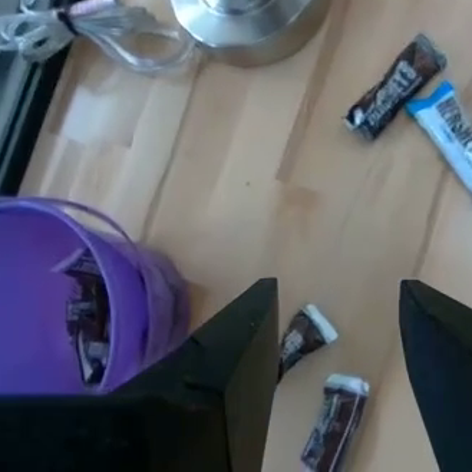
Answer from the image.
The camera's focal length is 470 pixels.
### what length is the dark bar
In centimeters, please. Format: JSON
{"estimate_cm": 7.9}

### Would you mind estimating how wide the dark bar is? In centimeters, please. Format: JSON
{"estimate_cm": 2.5}

